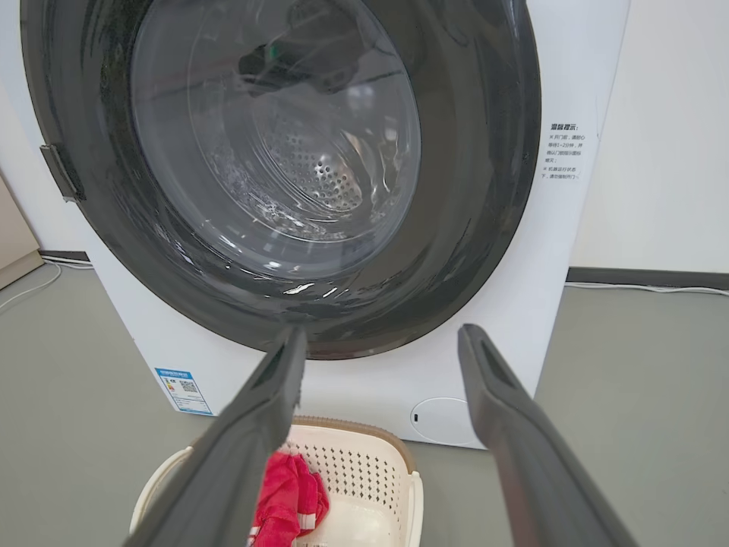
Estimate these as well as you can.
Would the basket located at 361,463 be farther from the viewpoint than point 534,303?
yep
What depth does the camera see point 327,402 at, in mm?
569 mm
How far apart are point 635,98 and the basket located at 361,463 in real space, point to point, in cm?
77.4 cm
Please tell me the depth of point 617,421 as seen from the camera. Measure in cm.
59.3 cm
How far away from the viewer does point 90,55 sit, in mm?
337 mm
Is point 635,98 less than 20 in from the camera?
nope
